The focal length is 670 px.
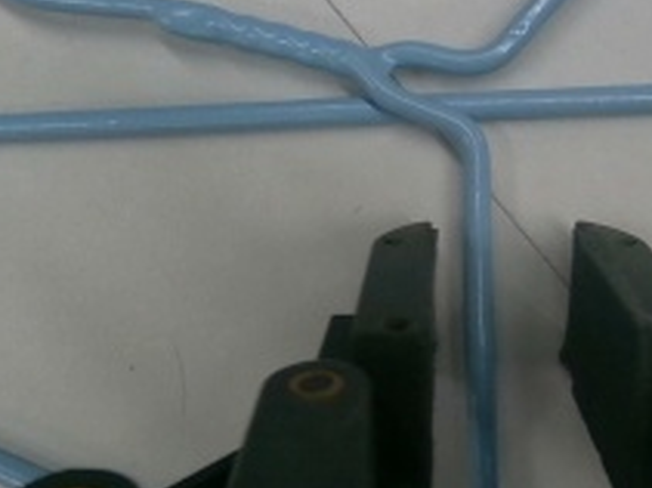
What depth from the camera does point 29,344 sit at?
0.123 metres

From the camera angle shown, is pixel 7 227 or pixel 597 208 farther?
pixel 7 227

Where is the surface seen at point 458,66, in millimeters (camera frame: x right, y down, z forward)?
(22, -29, 107)

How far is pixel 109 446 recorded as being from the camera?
12.0 centimetres

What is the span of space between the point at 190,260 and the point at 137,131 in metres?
0.023

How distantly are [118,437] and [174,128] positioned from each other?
0.172 ft

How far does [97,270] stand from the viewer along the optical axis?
121 mm

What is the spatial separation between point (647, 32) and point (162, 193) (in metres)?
0.085

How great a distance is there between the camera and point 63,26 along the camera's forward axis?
4.85 inches

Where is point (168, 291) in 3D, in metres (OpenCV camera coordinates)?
(-0.026, 0.008, 0.119)

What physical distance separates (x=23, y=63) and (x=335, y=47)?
5.4 centimetres

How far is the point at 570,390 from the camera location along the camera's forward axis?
0.105m

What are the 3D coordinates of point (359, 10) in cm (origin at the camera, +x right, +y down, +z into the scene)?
(0.6, -3.9, 11.3)

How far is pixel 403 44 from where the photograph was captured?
0.109 metres

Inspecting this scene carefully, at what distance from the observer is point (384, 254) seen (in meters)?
0.086

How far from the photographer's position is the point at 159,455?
0.388 feet

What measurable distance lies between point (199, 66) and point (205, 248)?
31 mm

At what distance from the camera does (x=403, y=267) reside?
0.269 feet
